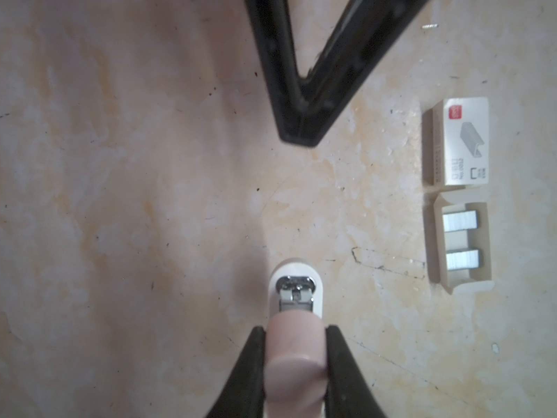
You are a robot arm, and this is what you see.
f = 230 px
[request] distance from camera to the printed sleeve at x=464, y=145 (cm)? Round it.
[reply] 15 cm
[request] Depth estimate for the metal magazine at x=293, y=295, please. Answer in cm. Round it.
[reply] 11 cm
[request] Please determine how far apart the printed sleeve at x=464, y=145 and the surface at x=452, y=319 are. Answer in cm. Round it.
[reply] 12 cm
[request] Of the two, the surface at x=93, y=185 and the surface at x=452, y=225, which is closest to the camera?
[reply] The surface at x=452, y=225
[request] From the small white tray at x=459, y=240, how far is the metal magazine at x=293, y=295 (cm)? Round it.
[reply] 14 cm
